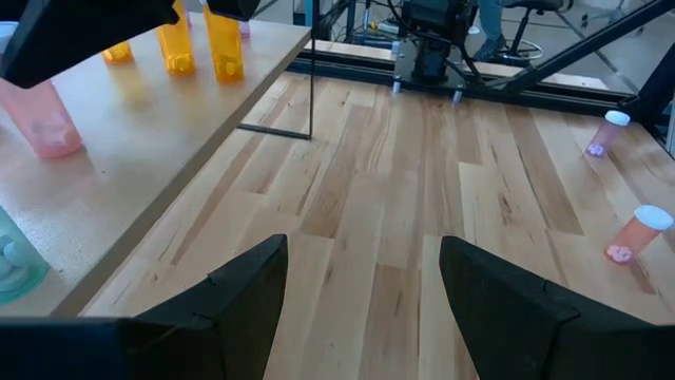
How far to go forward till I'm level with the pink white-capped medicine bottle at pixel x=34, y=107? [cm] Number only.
8.2

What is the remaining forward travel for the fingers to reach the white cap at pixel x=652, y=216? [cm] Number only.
19.0

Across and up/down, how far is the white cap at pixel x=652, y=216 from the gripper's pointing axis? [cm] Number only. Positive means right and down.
27.8, 7.2

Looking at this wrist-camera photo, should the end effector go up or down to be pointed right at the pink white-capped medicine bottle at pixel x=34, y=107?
up

